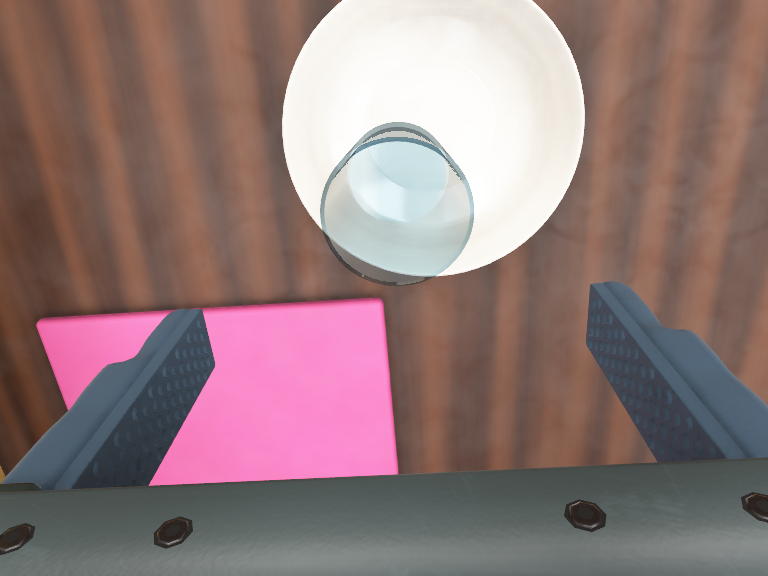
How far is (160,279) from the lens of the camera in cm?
43.7

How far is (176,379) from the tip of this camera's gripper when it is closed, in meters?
0.06

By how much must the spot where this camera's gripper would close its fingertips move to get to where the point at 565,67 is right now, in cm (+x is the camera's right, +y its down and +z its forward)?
(10.1, -13.8, 15.7)

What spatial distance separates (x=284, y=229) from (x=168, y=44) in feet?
0.47

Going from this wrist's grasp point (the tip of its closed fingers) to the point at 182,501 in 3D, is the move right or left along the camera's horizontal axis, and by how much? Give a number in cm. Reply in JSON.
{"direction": "left", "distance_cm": 3.0}

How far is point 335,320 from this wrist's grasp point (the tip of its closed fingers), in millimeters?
274

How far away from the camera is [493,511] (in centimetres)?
6.8

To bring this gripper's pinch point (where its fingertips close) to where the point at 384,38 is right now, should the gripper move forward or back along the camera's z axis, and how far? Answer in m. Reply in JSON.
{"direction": "forward", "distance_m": 0.186}

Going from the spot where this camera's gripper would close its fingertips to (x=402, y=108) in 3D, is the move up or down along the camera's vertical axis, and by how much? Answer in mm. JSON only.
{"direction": "up", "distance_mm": 132}

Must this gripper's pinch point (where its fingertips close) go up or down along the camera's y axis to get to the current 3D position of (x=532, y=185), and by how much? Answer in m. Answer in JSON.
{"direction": "up", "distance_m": 0.079}

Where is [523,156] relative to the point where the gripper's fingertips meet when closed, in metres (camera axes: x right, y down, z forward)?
(0.091, -0.100, 0.211)

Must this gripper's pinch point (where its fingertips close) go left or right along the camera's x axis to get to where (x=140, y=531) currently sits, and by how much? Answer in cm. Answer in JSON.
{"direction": "left", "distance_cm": 3.4}

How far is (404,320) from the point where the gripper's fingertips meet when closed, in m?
0.28

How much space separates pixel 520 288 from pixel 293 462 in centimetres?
24.9

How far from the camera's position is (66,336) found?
17.59 inches

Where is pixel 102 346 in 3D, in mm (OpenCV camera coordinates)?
(-227, 47, 450)

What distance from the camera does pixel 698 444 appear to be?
0.10 metres

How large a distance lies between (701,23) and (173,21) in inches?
13.35

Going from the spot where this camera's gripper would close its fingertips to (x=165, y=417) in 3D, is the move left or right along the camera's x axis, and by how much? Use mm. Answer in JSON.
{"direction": "left", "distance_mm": 56}

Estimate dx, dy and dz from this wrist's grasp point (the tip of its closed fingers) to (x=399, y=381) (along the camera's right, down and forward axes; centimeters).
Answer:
(1.0, 6.8, 30.6)
